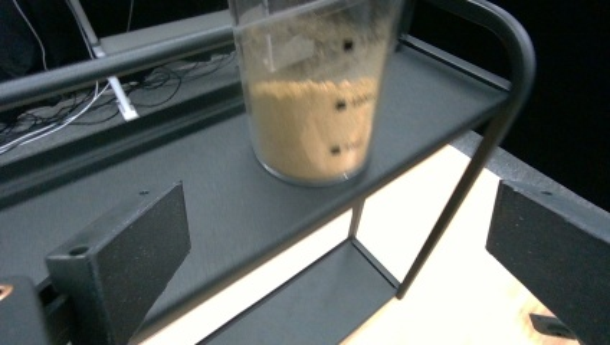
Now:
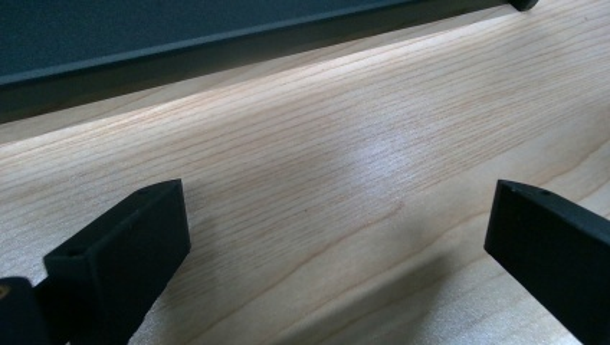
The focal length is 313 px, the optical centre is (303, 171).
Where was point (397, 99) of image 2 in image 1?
out of view
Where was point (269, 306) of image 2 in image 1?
out of view
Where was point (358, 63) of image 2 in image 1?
out of view
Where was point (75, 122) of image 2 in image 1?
out of view
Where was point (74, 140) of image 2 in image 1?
out of view
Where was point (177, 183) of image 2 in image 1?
on the gripper
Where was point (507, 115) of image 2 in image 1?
out of view
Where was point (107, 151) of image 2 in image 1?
out of view
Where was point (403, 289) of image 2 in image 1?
out of view
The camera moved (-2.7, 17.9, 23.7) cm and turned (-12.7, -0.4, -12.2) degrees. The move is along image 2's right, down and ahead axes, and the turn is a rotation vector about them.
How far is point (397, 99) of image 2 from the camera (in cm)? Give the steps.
Same point in image 1: out of view, so can't triangulate
Estimated depth ≈ 13.2 cm
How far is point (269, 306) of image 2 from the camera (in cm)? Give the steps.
Same point in image 1: out of view, so can't triangulate
Estimated depth ≈ 9.2 cm
